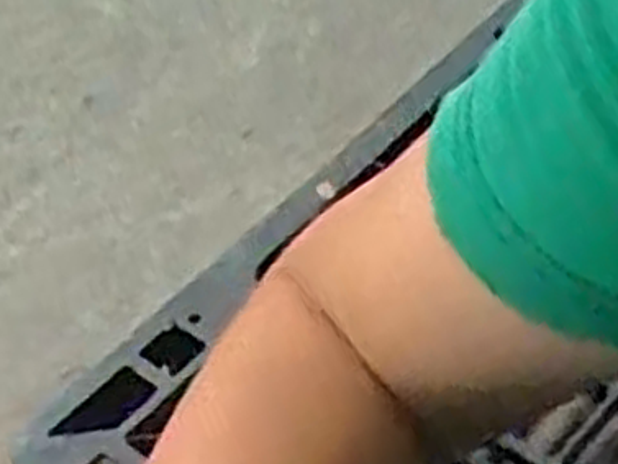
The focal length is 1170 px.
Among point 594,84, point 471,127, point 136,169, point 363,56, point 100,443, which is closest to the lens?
point 594,84

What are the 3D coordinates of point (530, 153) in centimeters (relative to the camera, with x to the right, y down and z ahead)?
(5.0, -1.8, 27.2)

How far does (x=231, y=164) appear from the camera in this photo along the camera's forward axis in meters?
0.955

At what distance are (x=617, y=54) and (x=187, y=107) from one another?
2.337ft

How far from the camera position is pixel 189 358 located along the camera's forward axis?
74.5 cm

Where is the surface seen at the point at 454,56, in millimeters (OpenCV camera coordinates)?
(102, -123, 836)

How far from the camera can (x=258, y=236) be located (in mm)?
758

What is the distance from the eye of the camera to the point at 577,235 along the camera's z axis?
271mm

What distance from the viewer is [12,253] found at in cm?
97.3

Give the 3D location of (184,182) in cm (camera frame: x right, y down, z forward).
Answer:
(-10.1, -4.0, 95.1)

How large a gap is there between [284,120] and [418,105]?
0.179 m

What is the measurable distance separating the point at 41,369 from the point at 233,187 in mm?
216

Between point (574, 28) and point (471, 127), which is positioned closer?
point (574, 28)

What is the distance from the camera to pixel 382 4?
112.6 centimetres

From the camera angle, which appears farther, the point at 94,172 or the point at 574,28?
the point at 94,172

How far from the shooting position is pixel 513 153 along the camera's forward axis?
277 millimetres

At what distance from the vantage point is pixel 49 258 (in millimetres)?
959

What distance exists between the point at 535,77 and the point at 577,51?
0.014 meters

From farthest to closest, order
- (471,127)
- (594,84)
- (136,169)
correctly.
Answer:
(136,169) → (471,127) → (594,84)

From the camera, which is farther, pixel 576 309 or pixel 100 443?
pixel 100 443

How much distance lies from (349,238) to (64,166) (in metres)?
0.784

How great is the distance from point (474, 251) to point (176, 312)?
461mm

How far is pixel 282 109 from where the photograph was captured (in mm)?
973
